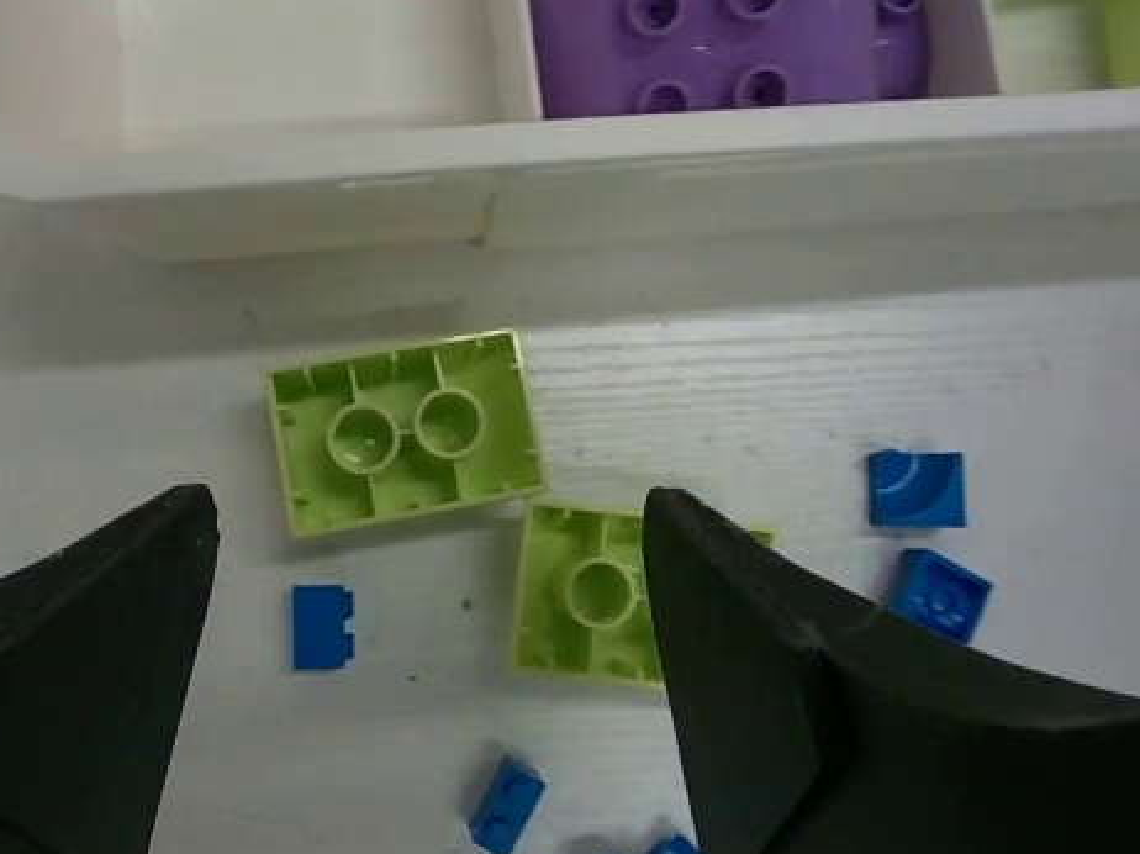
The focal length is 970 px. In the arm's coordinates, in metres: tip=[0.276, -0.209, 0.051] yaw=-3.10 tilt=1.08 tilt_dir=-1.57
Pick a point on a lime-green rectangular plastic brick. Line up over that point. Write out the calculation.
Lime-green rectangular plastic brick: pixel (405, 433)
Spot straight below the gripper: (435, 521)
Error right in the image ≈ -0.005 m
Error up in the image ≈ 0.016 m
Image right, in the arm's axes = (cos(yaw), sin(yaw)) = (cos(-3.10), sin(-3.10)) = (-0.999, -0.042)
Image up, in the arm's axes = (-sin(yaw), cos(yaw)) = (0.042, -0.999)
Move = error right × image right + error up × image up = -0.005 × (-0.999, -0.042) + 0.016 × (0.042, -0.999) = (0.006, -0.016) m
Target = tip + move = (0.276, -0.209) + (0.006, -0.016) = (0.282, -0.225) m
Distance to move = √(0.006² + (-0.016)²) = 0.017 m
Lined up to begin with (within 0.02 m)? 0.017 < 0.02, so yes
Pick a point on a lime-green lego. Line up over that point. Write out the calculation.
Lime-green lego: pixel (581, 623)
Spot straight below the gripper: (435, 521)
Error right in the image ≈ 0.026 m
Error up in the image ≈ -0.018 m
Image right, in the arm's axes = (cos(yaw), sin(yaw)) = (cos(-3.10), sin(-3.10)) = (-0.999, -0.042)
Image up, in the arm's axes = (-sin(yaw), cos(yaw)) = (0.042, -0.999)
Move = error right × image right + error up × image up = 0.026 × (-0.999, -0.042) + (-0.018) × (0.042, -0.999) = (-0.027, 0.017) m
Target = tip + move = (0.276, -0.209) + (-0.027, 0.017) = (0.249, -0.192) m
Distance to move = √((-0.027)² + 0.017²) = 0.032 m
Lined up to begin with (within 0.02 m)? 0.032 ≥ 0.02, so no
